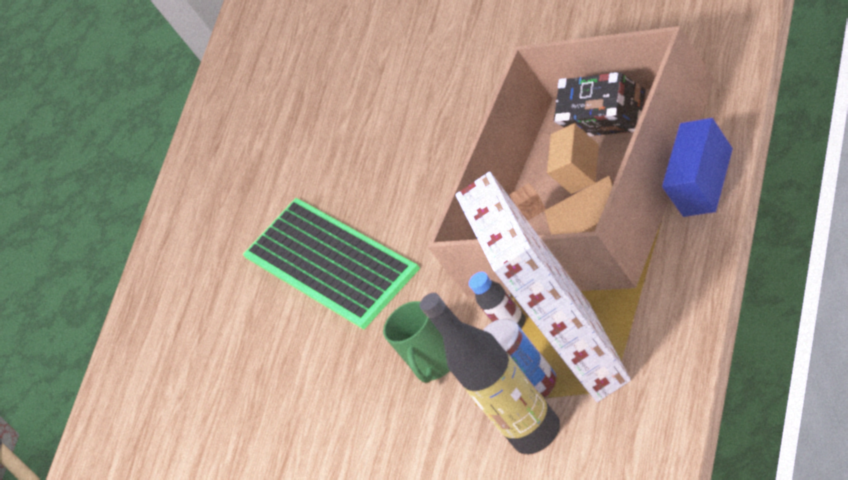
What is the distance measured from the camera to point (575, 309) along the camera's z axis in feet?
11.216

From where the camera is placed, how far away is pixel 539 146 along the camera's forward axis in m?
3.954

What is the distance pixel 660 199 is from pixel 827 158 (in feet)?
1.241

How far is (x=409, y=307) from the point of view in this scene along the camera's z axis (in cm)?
373.1

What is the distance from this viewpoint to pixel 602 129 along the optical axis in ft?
12.689

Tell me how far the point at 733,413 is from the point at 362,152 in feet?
2.634

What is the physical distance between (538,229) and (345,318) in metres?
0.340

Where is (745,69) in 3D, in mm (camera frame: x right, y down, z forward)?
(485, -257, 3823)

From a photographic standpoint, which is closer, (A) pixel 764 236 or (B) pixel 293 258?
(B) pixel 293 258

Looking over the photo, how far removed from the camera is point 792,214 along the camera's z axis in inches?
182.58

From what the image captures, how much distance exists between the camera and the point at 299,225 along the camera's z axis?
4121 millimetres

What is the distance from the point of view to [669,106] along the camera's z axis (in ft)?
12.255

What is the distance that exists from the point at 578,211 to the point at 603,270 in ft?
0.473

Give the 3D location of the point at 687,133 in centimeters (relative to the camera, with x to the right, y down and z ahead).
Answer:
(38.3, -15.5, 368.4)

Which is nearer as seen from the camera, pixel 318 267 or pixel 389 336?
pixel 389 336

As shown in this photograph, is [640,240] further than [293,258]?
No

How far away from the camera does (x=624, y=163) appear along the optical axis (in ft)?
11.922
